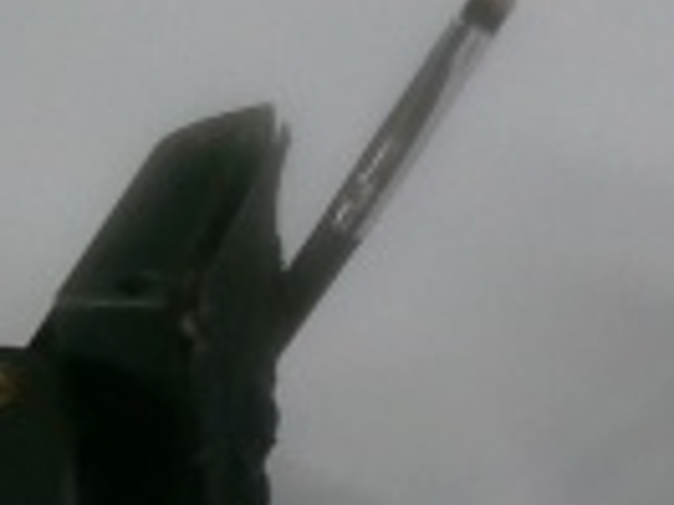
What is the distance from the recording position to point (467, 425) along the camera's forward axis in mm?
273

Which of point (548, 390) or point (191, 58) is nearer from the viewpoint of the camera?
point (548, 390)

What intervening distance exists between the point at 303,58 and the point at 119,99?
2.91 inches

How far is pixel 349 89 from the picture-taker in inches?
13.72

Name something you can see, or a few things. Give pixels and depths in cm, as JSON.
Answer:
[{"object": "stick", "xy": [400, 135], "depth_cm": 33.0}]

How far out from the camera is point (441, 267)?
0.300 metres

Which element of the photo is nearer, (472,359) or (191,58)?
(472,359)

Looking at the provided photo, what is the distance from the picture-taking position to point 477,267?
295 millimetres

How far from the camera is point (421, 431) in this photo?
278mm

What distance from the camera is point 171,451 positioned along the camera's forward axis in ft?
0.255

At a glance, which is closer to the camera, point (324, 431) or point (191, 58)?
point (324, 431)

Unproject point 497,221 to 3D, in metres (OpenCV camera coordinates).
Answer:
(0.044, -0.008, 0.299)

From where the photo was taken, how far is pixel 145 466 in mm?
78

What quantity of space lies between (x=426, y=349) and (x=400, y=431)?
0.073 ft

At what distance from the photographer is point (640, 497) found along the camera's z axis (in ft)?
0.805

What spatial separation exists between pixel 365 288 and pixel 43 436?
240mm

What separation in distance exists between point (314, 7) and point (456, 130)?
0.085 m

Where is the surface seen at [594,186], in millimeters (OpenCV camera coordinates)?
(69, -18, 290)
